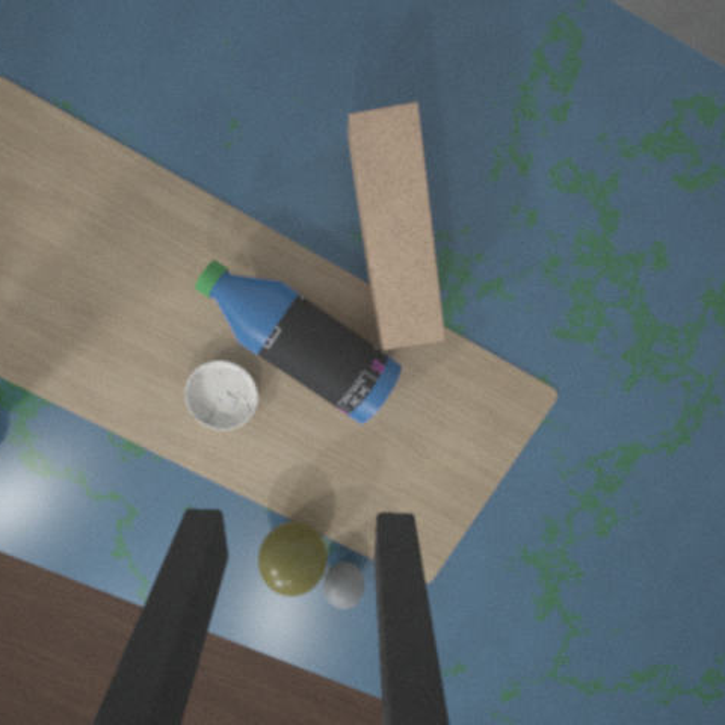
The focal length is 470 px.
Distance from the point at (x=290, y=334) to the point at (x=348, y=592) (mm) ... 262 millimetres
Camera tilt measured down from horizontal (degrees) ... 77 degrees
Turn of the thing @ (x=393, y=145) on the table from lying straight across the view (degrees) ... 81 degrees
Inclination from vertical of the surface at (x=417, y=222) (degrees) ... 90 degrees
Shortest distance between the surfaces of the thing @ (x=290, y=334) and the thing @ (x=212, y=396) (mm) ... 27 millimetres
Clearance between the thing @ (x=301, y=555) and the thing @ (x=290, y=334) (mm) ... 119 millimetres
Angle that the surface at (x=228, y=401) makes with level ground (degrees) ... 0 degrees
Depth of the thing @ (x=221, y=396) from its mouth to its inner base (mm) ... 12 millimetres
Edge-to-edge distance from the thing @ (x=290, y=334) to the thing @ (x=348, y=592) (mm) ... 159 millimetres
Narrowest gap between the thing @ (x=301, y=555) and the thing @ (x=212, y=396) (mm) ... 104 millimetres
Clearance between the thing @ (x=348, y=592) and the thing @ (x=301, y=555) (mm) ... 11 millimetres
